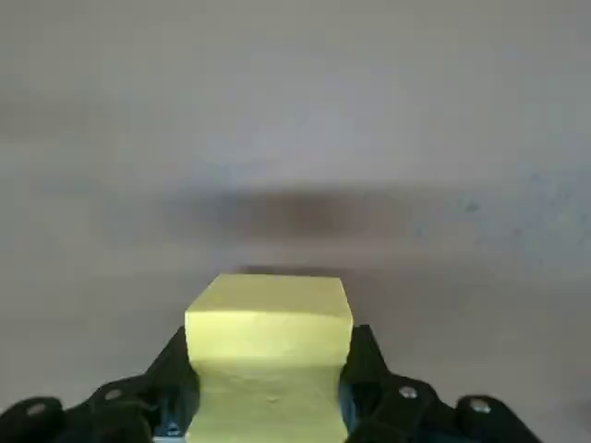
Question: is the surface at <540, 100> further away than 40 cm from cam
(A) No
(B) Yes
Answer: (A)

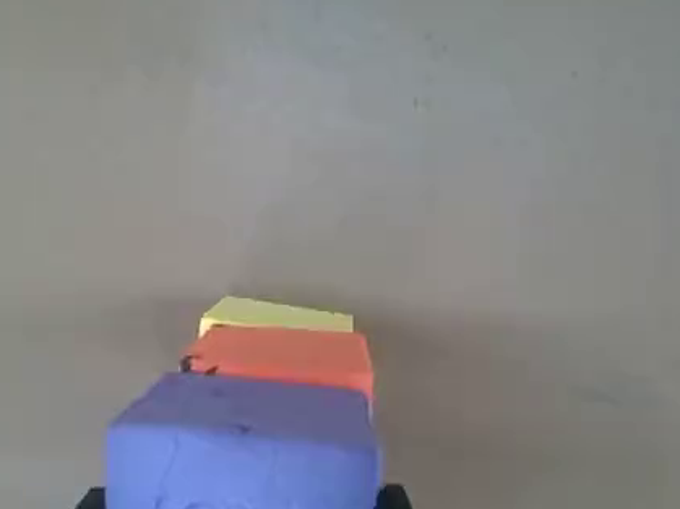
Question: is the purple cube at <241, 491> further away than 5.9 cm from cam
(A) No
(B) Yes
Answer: (B)

